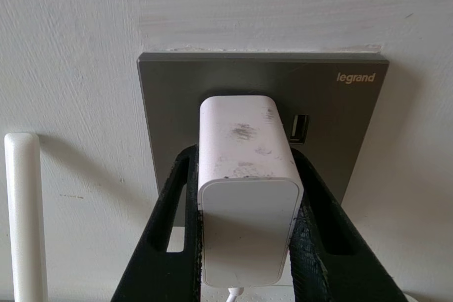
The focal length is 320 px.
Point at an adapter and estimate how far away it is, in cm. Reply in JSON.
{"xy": [246, 185], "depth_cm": 9.0}
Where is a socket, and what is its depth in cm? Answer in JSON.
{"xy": [262, 81], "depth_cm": 11.7}
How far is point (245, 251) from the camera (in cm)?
10.7
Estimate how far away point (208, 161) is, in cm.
9.6
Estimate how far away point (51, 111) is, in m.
0.142
